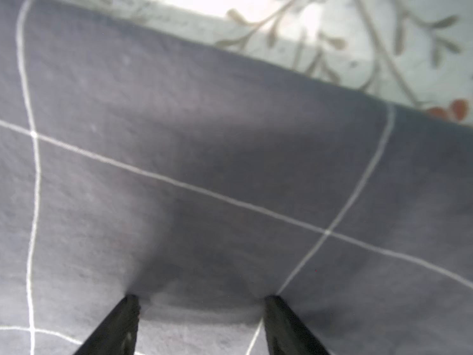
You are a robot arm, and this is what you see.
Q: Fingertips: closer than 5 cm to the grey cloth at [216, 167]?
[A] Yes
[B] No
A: [B] No
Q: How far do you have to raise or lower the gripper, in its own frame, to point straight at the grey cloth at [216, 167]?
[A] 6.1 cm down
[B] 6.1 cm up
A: [B] 6.1 cm up
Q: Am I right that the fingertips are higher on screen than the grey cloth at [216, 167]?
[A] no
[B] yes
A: [A] no
